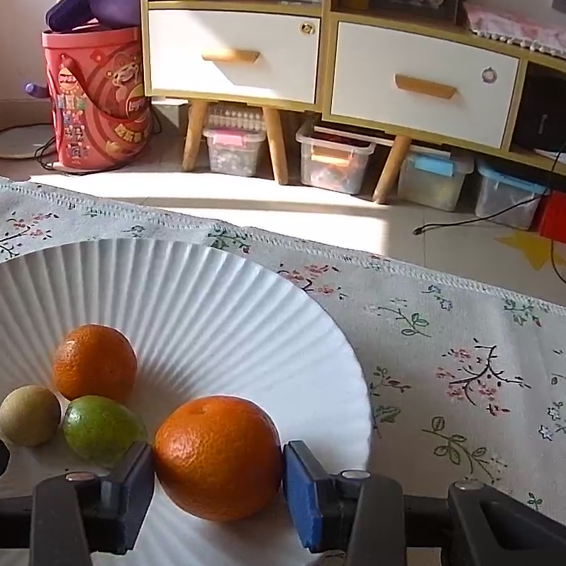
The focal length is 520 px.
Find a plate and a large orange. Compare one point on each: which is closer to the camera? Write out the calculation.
Plate: pixel (207, 319), depth: about 24.5 cm
Large orange: pixel (219, 464), depth: about 13.2 cm
Comparison: 13.2 < 24.5
Answer: large orange
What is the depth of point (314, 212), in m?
1.072
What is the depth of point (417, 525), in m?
0.085
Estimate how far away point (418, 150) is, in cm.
101.4
